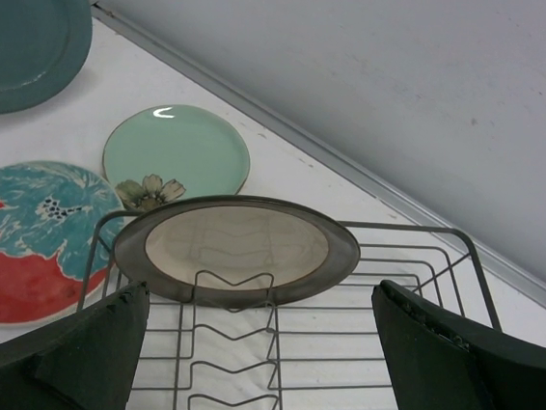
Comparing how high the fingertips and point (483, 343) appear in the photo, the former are higher.
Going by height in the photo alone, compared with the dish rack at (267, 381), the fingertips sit higher.
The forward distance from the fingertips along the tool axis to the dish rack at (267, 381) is 7.2 centimetres.
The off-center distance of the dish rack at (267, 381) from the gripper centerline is 0.5 centimetres to the right.
